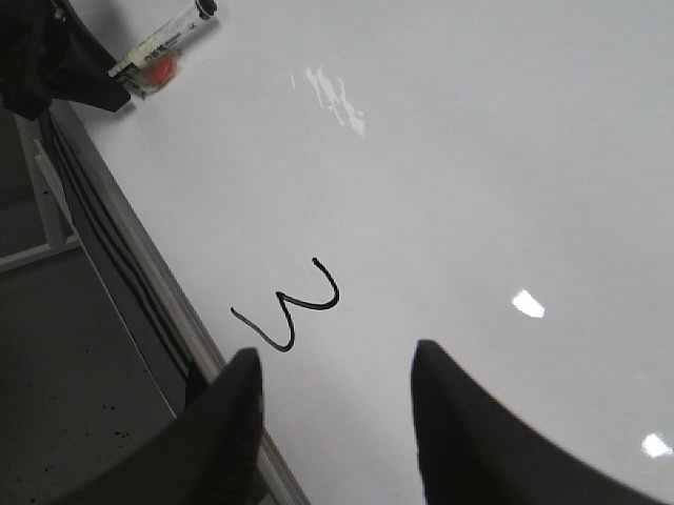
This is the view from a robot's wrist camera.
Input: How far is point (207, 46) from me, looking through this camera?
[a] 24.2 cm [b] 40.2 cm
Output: [b]
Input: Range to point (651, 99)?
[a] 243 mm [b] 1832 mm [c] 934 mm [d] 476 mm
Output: [a]
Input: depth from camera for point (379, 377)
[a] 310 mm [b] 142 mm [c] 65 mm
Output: [a]
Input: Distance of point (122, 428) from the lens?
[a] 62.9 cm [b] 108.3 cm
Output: [b]
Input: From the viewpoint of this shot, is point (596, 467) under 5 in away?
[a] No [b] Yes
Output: [a]
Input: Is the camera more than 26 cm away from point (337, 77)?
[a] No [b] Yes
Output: [b]
